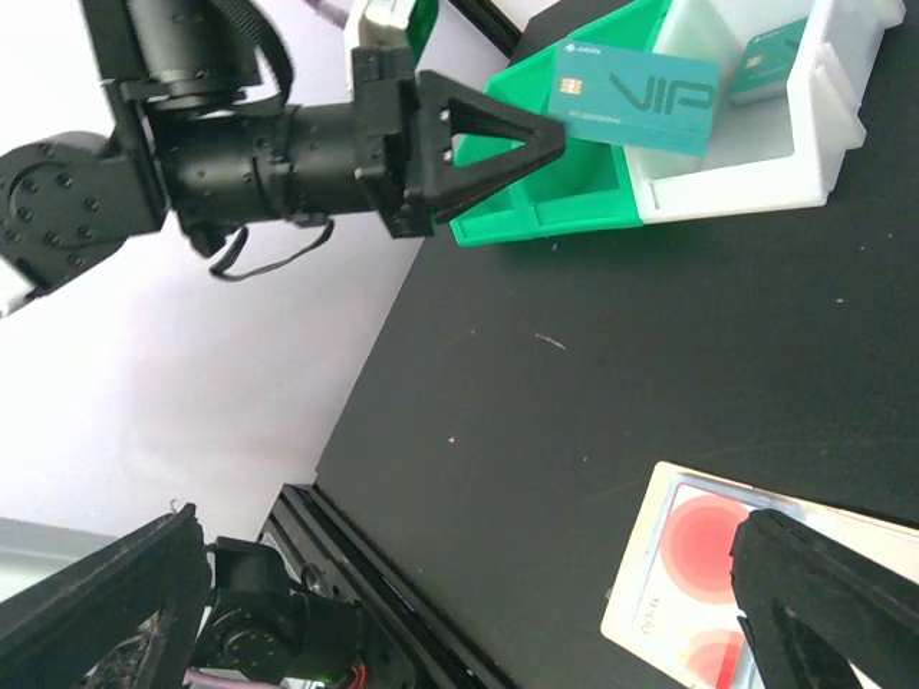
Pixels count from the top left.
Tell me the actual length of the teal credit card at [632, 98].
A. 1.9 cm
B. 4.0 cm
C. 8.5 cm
C.
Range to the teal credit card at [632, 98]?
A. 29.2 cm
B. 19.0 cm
A.
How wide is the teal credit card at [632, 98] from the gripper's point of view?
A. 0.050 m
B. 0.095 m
A.
